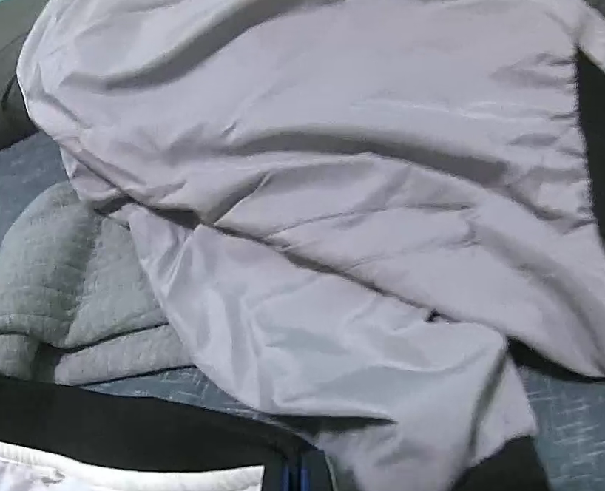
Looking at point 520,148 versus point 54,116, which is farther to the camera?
point 54,116

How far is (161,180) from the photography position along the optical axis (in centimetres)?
23.5

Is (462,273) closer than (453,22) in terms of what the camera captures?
Yes

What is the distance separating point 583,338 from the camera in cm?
15.8

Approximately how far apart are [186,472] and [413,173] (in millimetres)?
148

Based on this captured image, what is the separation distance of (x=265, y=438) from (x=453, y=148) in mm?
139

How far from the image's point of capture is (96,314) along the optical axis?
228mm

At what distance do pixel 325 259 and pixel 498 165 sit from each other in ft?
0.284

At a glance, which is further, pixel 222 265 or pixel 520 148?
pixel 222 265

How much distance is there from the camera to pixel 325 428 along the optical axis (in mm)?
140

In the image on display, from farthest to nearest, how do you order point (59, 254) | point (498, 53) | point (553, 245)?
point (59, 254) → point (498, 53) → point (553, 245)

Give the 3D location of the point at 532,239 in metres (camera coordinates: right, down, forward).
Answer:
(0.092, -0.006, 0.168)

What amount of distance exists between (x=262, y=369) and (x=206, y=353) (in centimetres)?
3.3

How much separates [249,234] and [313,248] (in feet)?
0.126

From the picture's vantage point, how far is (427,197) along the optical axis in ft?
0.616

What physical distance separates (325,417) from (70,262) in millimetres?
186

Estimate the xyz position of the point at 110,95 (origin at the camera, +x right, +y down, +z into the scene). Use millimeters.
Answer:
(-113, -96, 250)

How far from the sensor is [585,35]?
0.216m

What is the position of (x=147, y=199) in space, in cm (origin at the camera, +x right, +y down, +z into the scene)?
(-8.4, -2.8, 24.1)

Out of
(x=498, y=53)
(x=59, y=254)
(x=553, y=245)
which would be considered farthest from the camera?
(x=59, y=254)

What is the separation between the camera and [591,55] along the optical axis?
0.199m

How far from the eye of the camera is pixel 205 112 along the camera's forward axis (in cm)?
22.8

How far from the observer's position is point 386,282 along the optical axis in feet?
0.597
